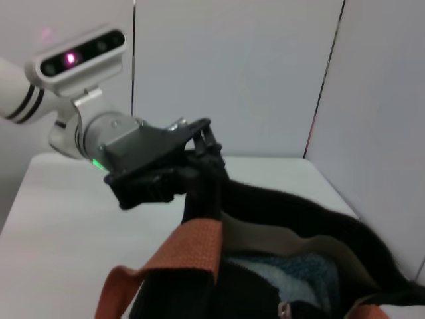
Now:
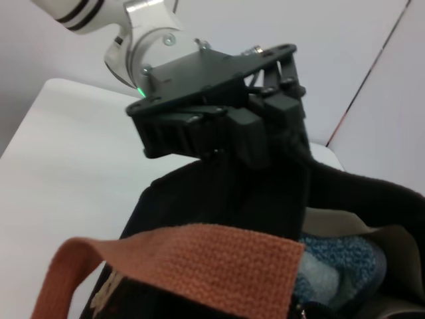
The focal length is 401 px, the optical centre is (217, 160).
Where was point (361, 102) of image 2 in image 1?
[322, 111]
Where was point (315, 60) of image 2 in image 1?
[270, 84]
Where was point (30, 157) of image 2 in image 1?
[25, 231]
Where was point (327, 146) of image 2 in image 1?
[304, 157]
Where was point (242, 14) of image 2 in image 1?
[194, 59]
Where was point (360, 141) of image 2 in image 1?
[330, 147]
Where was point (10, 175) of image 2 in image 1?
[10, 251]
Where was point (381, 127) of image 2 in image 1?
[344, 130]
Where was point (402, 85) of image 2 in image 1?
[351, 89]
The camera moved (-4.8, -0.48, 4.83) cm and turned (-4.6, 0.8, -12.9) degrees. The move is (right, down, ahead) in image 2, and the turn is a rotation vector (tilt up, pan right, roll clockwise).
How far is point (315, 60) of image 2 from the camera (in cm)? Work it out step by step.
Match in image 1: (270, 84)
Lens distortion: small
Corrected for the turn = (270, 84) rotated by (4.6, -0.8, 12.9) degrees = (285, 64)
Disparity in x = 285 - 315 = -30 px
Pixels from centre = 285 - 217 = 68 px
Depth = (focal length * move right - pixels from centre * move ahead) / disparity = (401 * (-4.8) - 68 * 4.83) / (-30) = (-1924.8 - 328.44) / (-30) = -2253.24 / (-30) = 75.1 cm
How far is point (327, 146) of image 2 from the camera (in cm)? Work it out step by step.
Match in image 1: (304, 157)
Lens distortion: small
Corrected for the turn = (304, 157) rotated by (4.6, -0.8, 12.9) degrees = (300, 144)
Disparity in x = 300 - 327 = -27 px
Pixels from centre = 300 - 217 = 83 px
Depth = (focal length * move right - pixels from centre * move ahead) / disparity = (401 * (-4.8) - 83 * 4.83) / (-27) = (-1924.8 - 400.89) / (-27) = -2325.69 / (-27) = 86.1 cm
